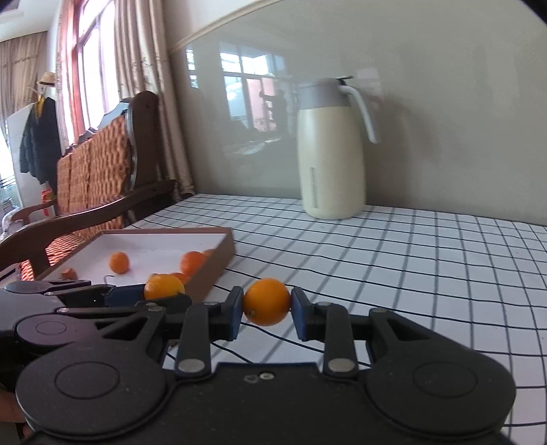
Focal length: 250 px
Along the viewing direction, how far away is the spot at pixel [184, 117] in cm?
In camera coordinates, the spot at pixel [184, 117] has a depth of 79.1 cm.
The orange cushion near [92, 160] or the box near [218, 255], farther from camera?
Depth comparison of the orange cushion near [92, 160] and the box near [218, 255]: the farther is the orange cushion.
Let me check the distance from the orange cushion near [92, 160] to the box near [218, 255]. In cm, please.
The box near [218, 255] lies at a distance from the orange cushion near [92, 160] of about 102.6 cm.
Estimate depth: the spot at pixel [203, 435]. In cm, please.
The estimated depth of the spot at pixel [203, 435] from the camera is 3.5 cm.
